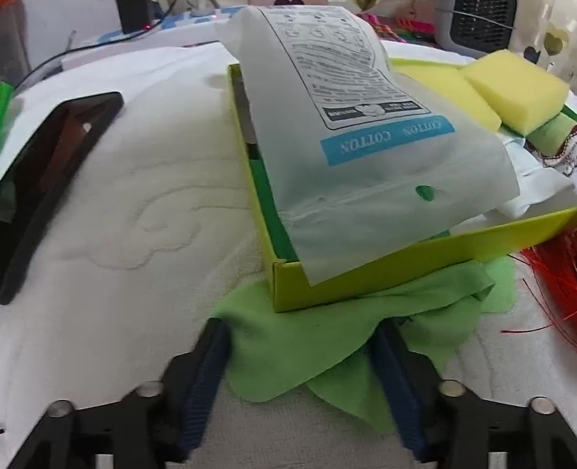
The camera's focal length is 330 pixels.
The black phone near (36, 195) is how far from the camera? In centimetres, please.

14.7 cm.

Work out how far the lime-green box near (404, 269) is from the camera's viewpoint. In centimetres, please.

11.2 cm.

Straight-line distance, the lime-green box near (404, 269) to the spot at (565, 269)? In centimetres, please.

11.3 cm.

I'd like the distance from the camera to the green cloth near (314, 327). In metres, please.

0.115 m.

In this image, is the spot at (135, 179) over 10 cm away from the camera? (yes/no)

Yes.

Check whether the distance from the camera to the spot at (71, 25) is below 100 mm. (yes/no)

No.

